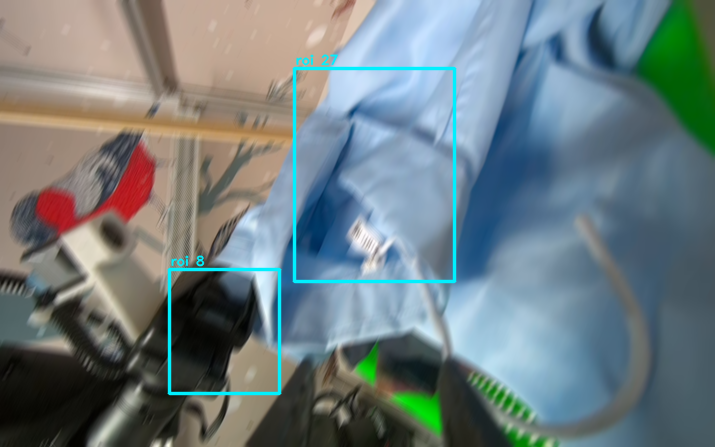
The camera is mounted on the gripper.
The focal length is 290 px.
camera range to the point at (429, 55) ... 0.145 m
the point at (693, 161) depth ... 0.074 m
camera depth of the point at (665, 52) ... 0.084 m
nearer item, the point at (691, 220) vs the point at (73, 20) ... the point at (691, 220)
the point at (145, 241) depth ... 0.726 m
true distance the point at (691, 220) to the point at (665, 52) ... 0.052 m
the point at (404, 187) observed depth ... 0.128 m
